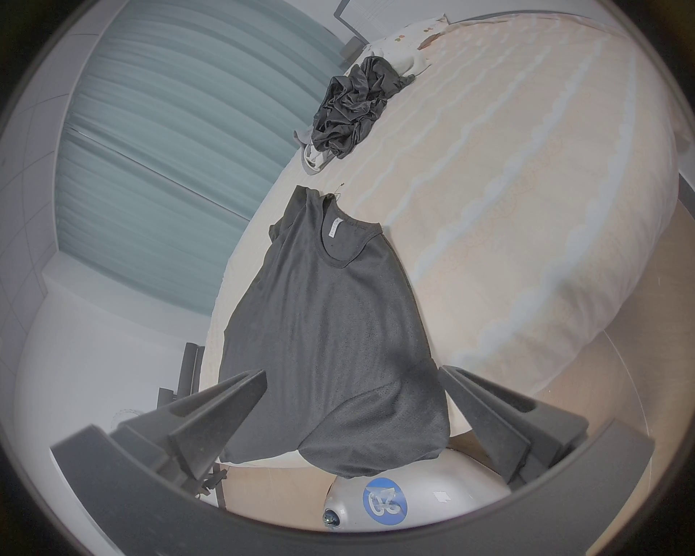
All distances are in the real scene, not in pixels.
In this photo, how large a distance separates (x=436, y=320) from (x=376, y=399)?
7.5cm

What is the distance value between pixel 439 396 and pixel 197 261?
7.668 feet

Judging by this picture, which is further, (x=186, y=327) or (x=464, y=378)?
(x=186, y=327)

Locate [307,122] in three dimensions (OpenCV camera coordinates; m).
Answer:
(-0.326, -1.247, 1.228)

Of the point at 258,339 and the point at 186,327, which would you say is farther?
the point at 186,327

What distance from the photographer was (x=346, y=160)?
0.365 m

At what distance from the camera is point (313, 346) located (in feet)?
0.697

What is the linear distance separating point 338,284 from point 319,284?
0.040 metres

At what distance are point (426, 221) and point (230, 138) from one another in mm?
1733

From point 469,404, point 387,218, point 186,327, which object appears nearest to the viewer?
point 469,404

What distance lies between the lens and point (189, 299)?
1.970m

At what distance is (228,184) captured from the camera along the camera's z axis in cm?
134.7

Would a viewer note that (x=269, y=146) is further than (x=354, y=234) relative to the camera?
Yes

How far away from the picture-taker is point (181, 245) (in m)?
1.516

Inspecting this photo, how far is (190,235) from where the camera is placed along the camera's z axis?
1.493m

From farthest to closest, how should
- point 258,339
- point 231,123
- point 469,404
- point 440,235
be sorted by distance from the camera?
point 231,123 > point 258,339 > point 440,235 > point 469,404

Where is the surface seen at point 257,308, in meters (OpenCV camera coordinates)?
(-0.201, 0.070, 0.394)

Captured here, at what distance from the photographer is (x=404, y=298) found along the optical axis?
5.89 inches

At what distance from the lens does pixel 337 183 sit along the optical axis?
34.5 centimetres

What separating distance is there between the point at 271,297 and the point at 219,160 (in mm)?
1586

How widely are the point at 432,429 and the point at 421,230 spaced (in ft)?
0.529

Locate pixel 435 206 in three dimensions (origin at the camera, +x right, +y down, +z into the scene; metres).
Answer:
(0.083, -0.067, 0.161)

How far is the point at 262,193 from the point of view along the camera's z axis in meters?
1.492
